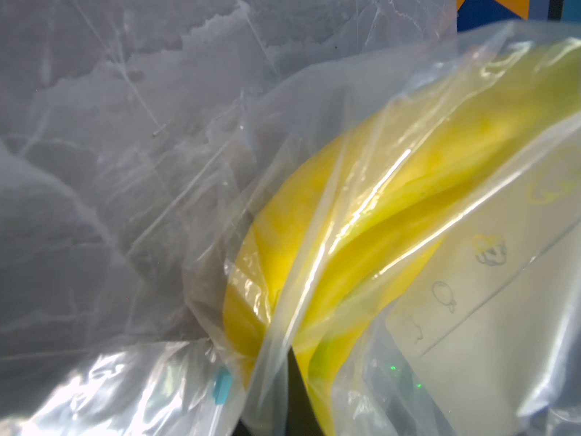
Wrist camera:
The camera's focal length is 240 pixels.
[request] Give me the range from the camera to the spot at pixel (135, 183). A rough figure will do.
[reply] Roughly 8 centimeters from the viewpoint.
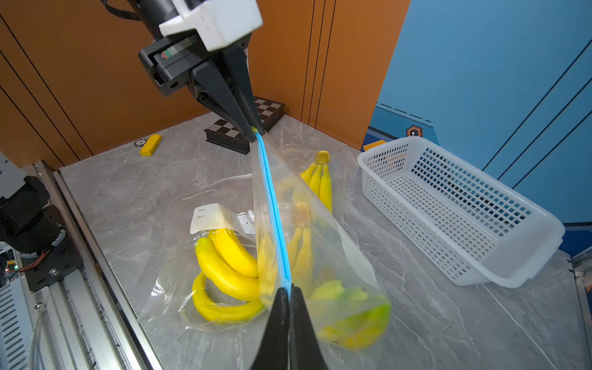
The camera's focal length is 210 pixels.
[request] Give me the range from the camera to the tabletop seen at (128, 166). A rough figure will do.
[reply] Roughly 59 centimeters from the viewpoint.
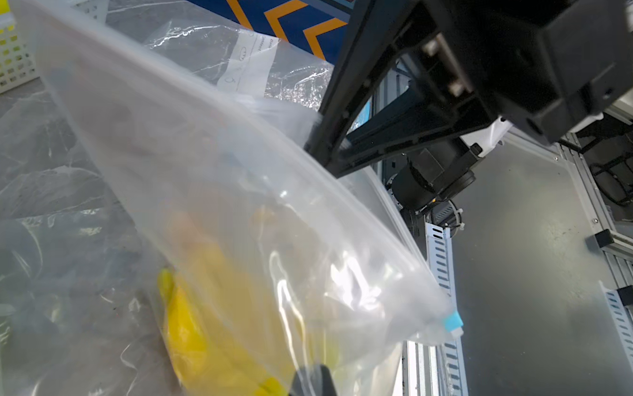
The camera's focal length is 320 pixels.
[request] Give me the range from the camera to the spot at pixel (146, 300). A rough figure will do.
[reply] Roughly 32 centimeters from the viewpoint.
